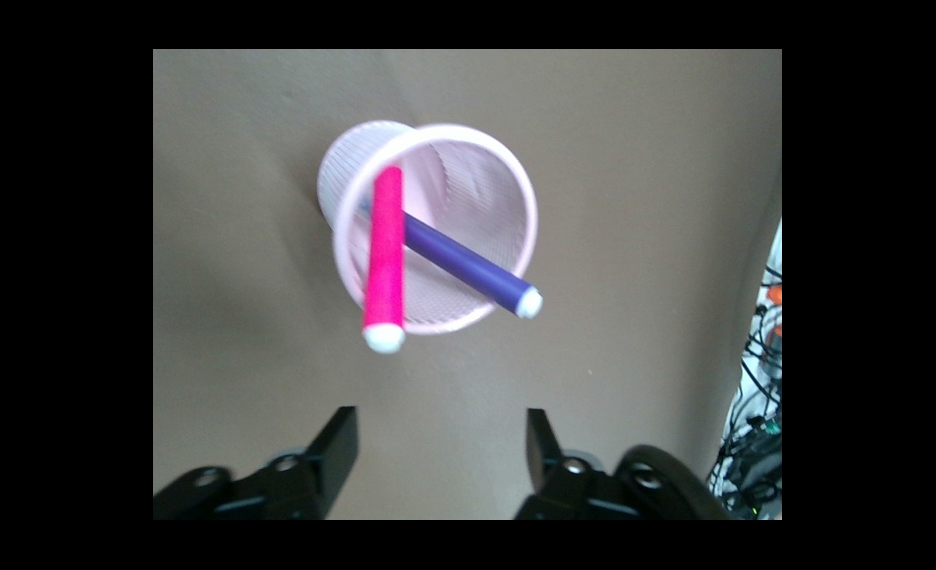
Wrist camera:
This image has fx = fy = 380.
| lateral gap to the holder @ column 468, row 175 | right 1.0 centimeters |
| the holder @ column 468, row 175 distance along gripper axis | 6.3 centimeters |
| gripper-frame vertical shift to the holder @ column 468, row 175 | up 11.5 centimeters |
